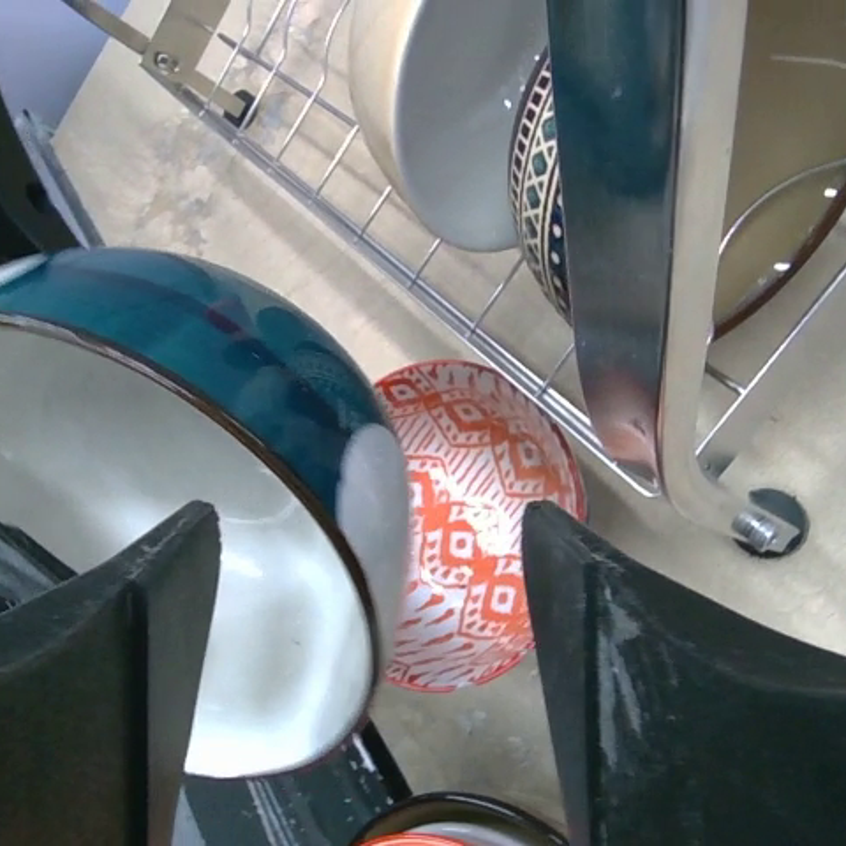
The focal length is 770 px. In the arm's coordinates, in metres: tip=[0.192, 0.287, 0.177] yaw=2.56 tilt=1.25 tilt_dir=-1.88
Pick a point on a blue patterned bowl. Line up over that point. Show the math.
Blue patterned bowl: pixel (124, 342)
Spot straight below the gripper: (662, 568)
Gap right in the image ≈ -0.007 m
Gap up in the image ≈ 0.021 m
Image right, in the arm's axes = (cos(yaw), sin(yaw)) = (cos(2.56), sin(2.56)) = (-0.836, 0.549)
Image up, in the arm's axes = (-sin(yaw), cos(yaw)) = (-0.549, -0.836)
Move = gap right · image right + gap up · image up = -0.007 · (-0.836, 0.549) + 0.021 · (-0.549, -0.836) = (-0.006, -0.021) m
Goal = tip + move = (0.192, 0.287) + (-0.006, -0.021) = (0.186, 0.266) m
Distance to move = √((-0.006)² + (-0.021)²) = 0.022 m
Already lined up (within 0.02 m)? 0.022 ≥ 0.02, so no
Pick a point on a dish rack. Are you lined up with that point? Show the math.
Dish rack: pixel (626, 379)
Spot straight below the gripper: (662, 568)
Gap right in the image ≈ 0.053 m (measured parallel to the ground, though from here the point appears left of the landing spot)
Gap up in the image ≈ 0.016 m
Image right, in the arm's axes = (cos(yaw), sin(yaw)) = (cos(2.56), sin(2.56)) = (-0.836, 0.549)
Image up, in the arm's axes = (-sin(yaw), cos(yaw)) = (-0.549, -0.836)
Move = gap right · image right + gap up · image up = 0.053 · (-0.836, 0.549) + 0.016 · (-0.549, -0.836) = (-0.053, 0.016) m
Goal = tip + move = (0.192, 0.287) + (-0.053, 0.016) = (0.139, 0.303) m
Distance to move = √((-0.053)² + 0.016²) = 0.055 m
Lined up (within 0.02 m)? 0.055 ≥ 0.02, so no
